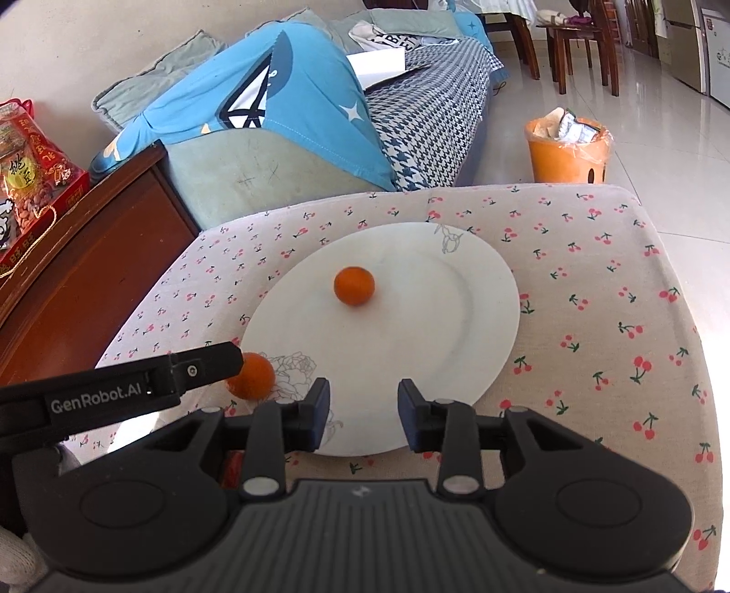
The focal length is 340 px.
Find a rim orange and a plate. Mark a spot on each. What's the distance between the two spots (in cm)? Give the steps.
Rim orange: at (253, 377), depth ≈ 20.6 cm
Plate: at (434, 329), depth ≈ 21.9 cm
Gap in the image plane ≈ 12.0 cm
Depth gap = 21.9 − 20.6 = 1.3 cm
Straight-line distance = √(gap in the image plane² + depth gap²) = √(12.0² + 1.3²) = 12.1 cm
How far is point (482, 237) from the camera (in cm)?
26.9
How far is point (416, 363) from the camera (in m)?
0.20
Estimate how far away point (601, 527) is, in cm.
3.7
